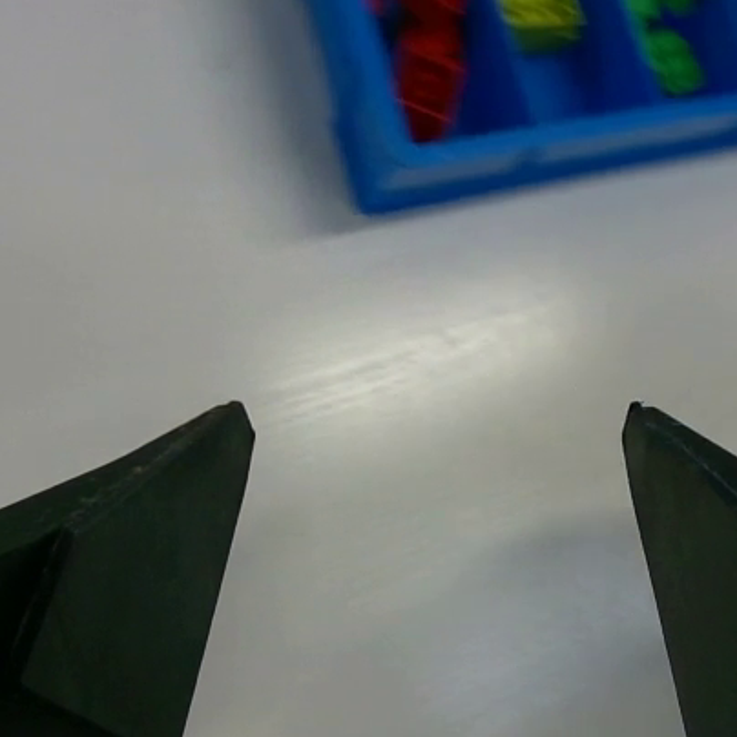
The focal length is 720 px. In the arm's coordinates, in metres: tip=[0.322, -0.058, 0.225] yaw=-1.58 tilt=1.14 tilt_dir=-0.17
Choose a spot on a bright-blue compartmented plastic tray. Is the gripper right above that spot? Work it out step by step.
Bright-blue compartmented plastic tray: pixel (608, 130)
Where the gripper would land: (304, 474)
Gap right in the image ≈ 0.127 m
Gap up in the image ≈ 0.160 m
Image right, in the arm's axes = (cos(yaw), sin(yaw)) = (cos(-1.58), sin(-1.58)) = (-0.009, -1.000)
Image up, in the arm's axes = (-sin(yaw), cos(yaw)) = (1.000, -0.009)
Move = gap right * image right + gap up * image up = 0.127 * (-0.009, -1.000) + 0.160 * (1.000, -0.009) = (0.159, -0.128) m
New position = tip + move = (0.322, -0.058) + (0.159, -0.128) = (0.481, -0.186) m
Length of the move = sqrt(0.159^2 + (-0.128)^2) = 0.204 m
Lined up (within 0.02 m)? 0.204 >= 0.02, so no
